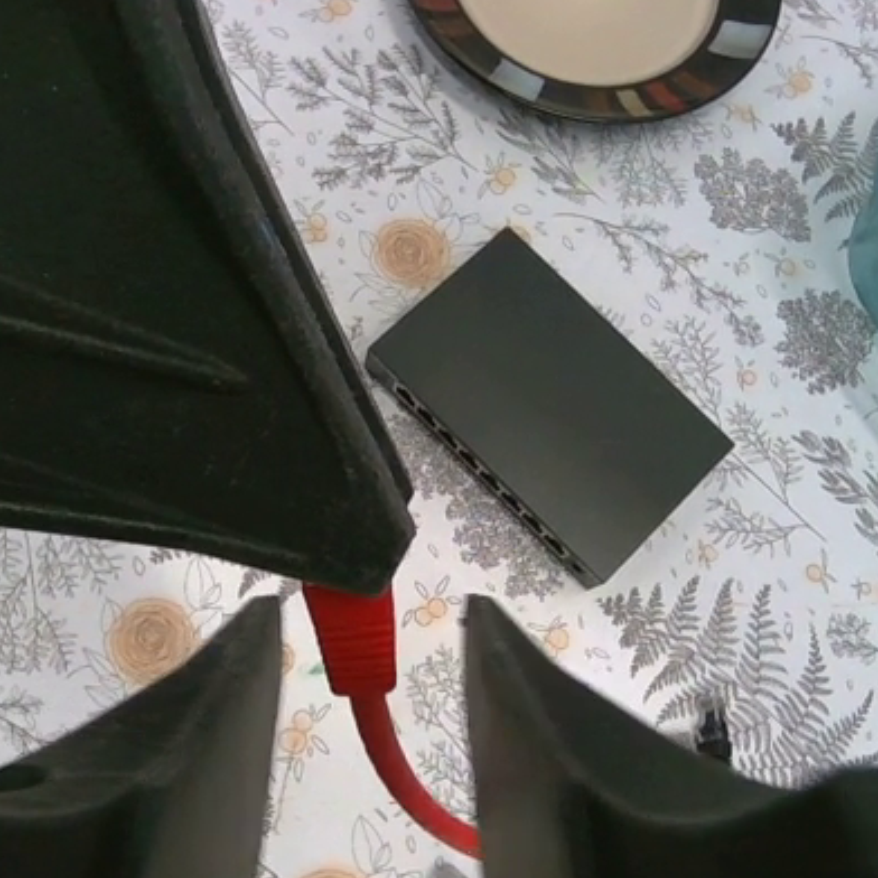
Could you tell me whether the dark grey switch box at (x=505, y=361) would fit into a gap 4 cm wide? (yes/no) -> no
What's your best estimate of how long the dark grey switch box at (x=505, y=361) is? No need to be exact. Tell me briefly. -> Roughly 16 cm.
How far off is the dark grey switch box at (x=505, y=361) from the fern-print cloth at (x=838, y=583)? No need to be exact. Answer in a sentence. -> The distance is about 21 cm.
